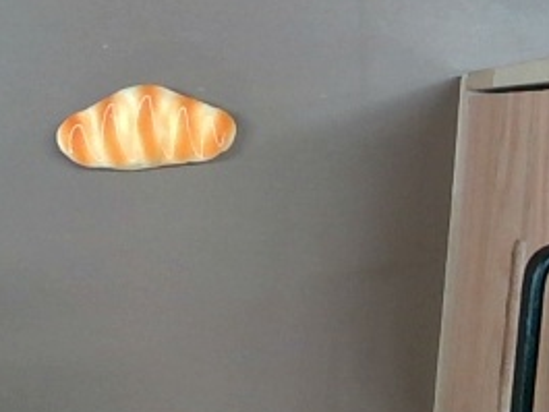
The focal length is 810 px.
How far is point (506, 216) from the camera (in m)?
0.520
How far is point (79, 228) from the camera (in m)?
0.642
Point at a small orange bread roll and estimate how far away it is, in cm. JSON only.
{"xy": [148, 127], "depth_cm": 60.2}
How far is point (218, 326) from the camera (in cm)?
64.8
